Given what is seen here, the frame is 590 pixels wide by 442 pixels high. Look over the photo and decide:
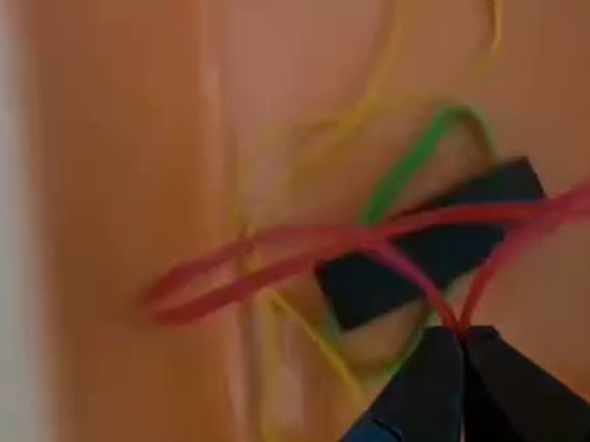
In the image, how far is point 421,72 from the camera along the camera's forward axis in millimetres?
169

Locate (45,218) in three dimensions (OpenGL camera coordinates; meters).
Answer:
(-0.061, 0.000, -0.179)

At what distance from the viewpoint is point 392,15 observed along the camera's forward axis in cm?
16.9

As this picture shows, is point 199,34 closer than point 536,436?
No

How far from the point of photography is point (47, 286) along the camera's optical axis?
0.590ft

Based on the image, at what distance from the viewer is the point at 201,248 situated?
177 millimetres

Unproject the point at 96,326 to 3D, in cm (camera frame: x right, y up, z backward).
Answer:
(-5.0, -2.7, -18.0)

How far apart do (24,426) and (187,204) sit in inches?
2.80

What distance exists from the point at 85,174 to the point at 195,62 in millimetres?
39

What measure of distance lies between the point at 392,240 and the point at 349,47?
0.049m

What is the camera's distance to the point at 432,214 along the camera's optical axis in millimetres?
166

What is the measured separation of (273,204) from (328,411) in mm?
56

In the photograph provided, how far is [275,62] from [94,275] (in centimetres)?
7.0

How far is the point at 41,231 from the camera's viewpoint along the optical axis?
0.587ft

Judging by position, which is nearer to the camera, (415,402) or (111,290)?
(415,402)

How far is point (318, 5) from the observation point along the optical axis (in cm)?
17.0

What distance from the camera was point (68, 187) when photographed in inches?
7.00

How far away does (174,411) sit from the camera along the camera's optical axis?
0.181 m

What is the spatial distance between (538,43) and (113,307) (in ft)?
0.415

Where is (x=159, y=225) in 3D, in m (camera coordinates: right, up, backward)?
(-0.033, -0.001, -0.177)

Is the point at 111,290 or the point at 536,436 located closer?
the point at 536,436
